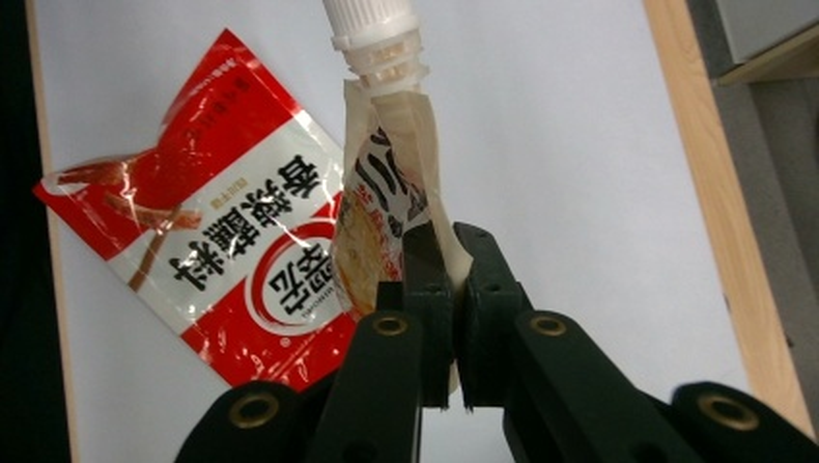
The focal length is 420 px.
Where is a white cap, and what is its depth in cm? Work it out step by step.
Pixel: (373, 24)
Endpoints: (331, 26), (416, 26)
Apparent size = 416 - 331 = 85 px
Real size ≈ 1.6 cm
Depth = focal length × real size / apparent size = 420 × 1.6 / 85 = 7.9 cm
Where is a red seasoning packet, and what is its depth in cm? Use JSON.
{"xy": [211, 240], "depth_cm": 25.9}
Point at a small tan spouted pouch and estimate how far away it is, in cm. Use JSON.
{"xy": [381, 207], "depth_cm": 11.7}
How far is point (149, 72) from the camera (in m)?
0.272
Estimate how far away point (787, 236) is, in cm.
127.9
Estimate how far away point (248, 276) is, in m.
0.267
